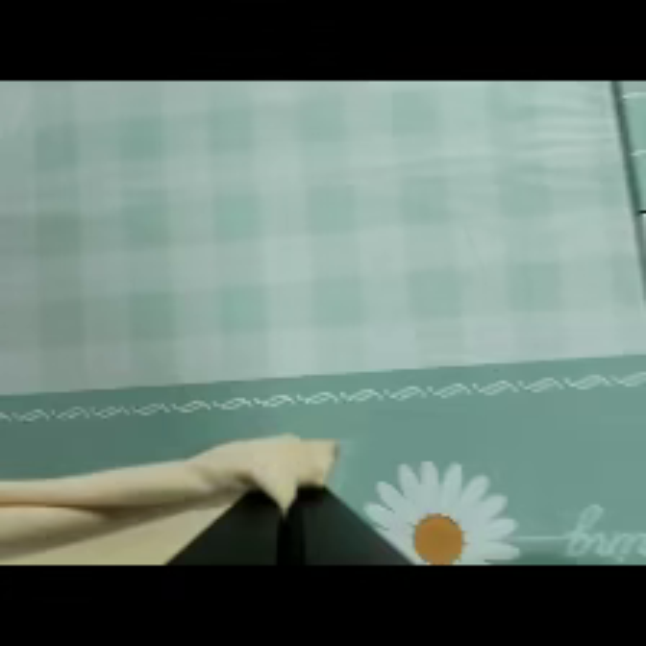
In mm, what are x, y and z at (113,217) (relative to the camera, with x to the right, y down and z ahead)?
(-147, -126, 587)

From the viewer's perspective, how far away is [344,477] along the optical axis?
534mm

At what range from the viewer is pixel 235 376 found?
1.830ft

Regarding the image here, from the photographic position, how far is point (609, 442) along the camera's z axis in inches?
20.43

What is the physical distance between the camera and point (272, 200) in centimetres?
57.8

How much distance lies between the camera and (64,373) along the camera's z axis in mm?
572

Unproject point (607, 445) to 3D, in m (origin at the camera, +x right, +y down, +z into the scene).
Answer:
(0.256, 0.067, 0.519)

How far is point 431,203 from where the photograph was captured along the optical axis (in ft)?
1.854

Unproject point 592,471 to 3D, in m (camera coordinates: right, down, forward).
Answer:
(0.244, 0.087, 0.517)

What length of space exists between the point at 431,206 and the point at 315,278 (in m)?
0.116

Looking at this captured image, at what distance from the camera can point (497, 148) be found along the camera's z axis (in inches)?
22.31

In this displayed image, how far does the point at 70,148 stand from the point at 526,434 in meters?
0.464

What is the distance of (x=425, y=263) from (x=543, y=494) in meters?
0.208

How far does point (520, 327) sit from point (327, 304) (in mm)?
159

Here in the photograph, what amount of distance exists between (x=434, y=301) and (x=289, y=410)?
0.151m

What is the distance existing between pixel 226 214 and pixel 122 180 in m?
0.100

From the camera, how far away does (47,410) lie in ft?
1.870

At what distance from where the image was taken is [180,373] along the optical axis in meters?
0.563
